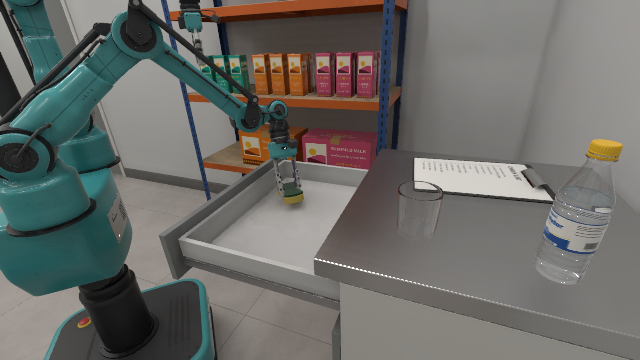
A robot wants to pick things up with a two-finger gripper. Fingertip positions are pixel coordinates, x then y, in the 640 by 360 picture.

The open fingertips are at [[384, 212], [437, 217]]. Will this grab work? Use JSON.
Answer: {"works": false, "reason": "slips"}

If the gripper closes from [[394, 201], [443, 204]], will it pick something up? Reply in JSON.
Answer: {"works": true}

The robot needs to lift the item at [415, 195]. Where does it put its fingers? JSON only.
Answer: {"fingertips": [[394, 201], [444, 208]]}

